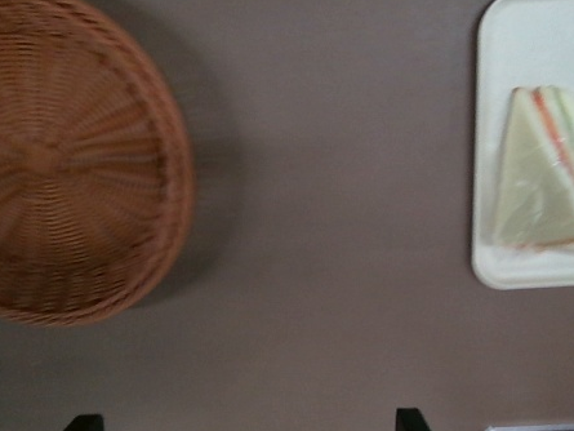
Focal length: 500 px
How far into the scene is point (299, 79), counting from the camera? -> 448 millimetres
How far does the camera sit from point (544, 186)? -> 443 millimetres
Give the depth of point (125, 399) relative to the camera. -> 560 millimetres
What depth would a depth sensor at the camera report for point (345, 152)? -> 461 millimetres
